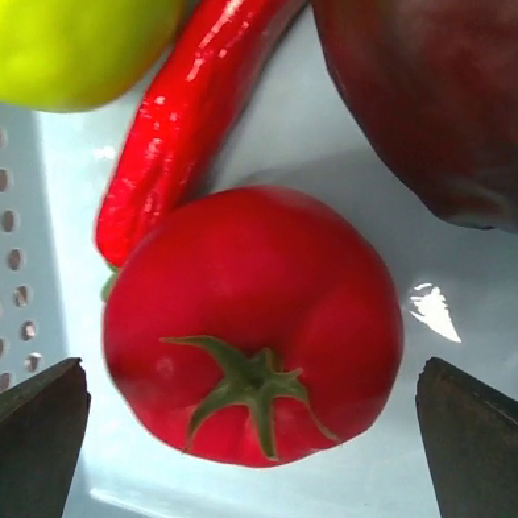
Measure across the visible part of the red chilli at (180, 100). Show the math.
Physical size ≈ 2.5 cm
Edges: (151, 84), (230, 130)
Size in pixels = √((230 − 151)² + (130 − 84)²) = 91 px
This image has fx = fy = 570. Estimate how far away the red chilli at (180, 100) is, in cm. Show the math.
Distance = focal length × physical size / size in pixels = 570 × 2.5 / 91 = 15.7 cm
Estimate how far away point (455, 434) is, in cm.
11.9
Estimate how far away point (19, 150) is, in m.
0.204
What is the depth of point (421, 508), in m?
0.217
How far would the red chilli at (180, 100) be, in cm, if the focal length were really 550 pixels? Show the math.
Distance = focal length × physical size / size in pixels = 550 × 2.5 / 91 = 15.1 cm
